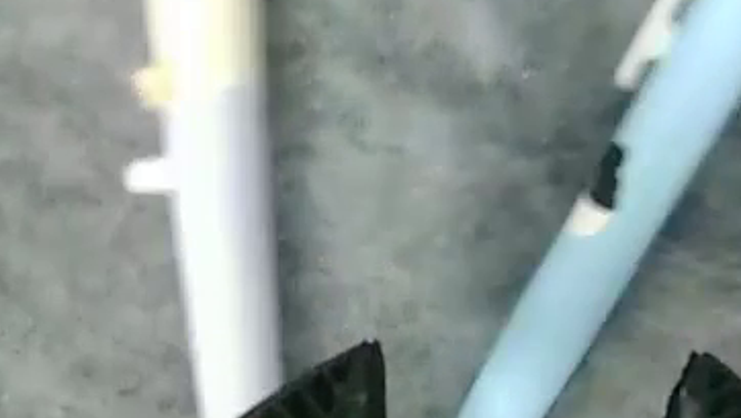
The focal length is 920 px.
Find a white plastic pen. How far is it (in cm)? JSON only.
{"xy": [199, 48], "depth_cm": 11.0}
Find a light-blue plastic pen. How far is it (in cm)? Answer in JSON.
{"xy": [688, 89], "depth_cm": 11.1}
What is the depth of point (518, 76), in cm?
11.8
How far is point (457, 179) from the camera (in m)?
0.125
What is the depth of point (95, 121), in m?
0.125
